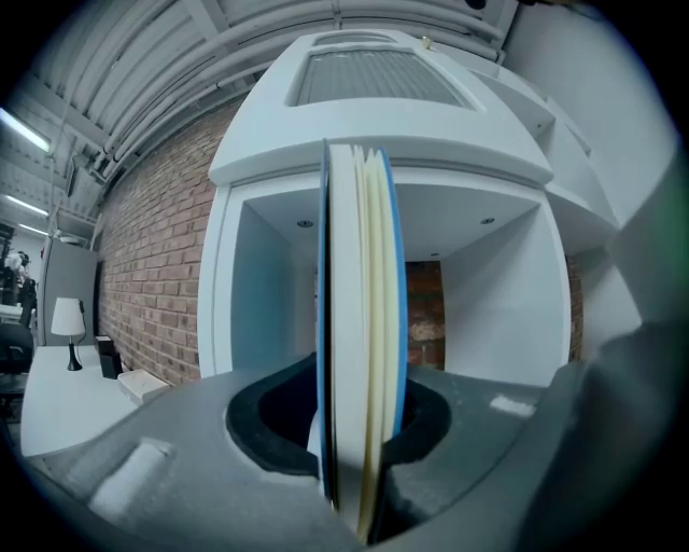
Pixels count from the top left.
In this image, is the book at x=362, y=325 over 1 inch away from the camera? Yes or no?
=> yes
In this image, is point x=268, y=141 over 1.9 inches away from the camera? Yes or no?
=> yes
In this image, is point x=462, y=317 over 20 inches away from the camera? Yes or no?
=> no
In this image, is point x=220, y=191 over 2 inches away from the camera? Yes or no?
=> yes
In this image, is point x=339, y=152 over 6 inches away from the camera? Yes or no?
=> no
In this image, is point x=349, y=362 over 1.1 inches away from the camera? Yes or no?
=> yes
